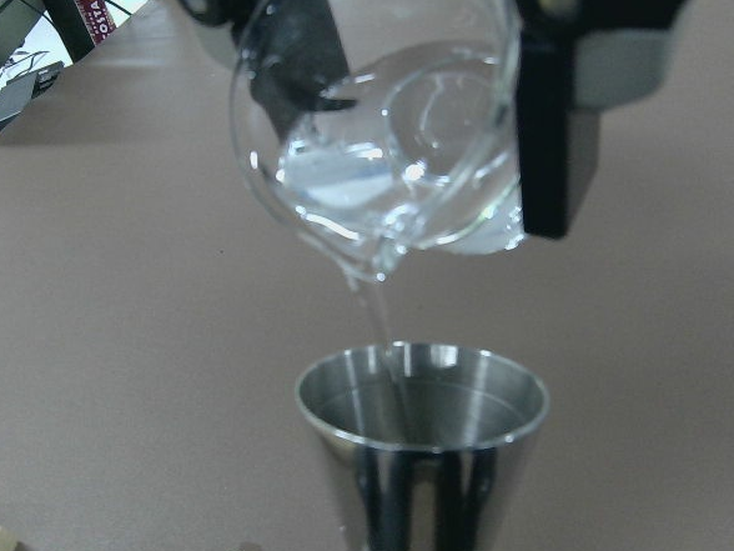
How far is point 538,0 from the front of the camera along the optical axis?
0.079m

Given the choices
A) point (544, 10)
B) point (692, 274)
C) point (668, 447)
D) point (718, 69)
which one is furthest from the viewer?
point (718, 69)

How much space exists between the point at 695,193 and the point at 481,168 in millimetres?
408

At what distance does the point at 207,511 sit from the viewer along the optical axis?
0.963 feet

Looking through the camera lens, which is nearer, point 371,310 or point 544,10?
point 544,10

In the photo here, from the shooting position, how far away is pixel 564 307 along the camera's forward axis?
1.190 feet

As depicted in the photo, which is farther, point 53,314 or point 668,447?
point 53,314

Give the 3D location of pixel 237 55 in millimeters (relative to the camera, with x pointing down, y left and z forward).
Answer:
(-35, 20, 92)

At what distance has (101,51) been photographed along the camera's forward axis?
83.5cm

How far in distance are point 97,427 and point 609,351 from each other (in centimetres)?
30.1

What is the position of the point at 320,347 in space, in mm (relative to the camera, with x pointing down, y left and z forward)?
(46, 29, 365)

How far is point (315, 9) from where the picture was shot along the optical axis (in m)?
0.093

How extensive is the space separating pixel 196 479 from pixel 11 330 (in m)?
0.208

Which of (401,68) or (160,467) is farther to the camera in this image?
(160,467)

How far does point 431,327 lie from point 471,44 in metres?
0.282

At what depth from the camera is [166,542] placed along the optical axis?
0.284 metres

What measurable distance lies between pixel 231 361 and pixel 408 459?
0.287 meters

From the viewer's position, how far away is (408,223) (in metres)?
0.094

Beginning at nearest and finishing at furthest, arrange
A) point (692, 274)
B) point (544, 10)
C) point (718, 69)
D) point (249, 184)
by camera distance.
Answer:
point (544, 10) → point (692, 274) → point (249, 184) → point (718, 69)

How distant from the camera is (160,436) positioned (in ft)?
1.086

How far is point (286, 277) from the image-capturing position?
41.7 cm

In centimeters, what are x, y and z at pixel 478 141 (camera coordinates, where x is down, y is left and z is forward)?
(-2.0, -1.7, 8.9)

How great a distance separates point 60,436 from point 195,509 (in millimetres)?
105
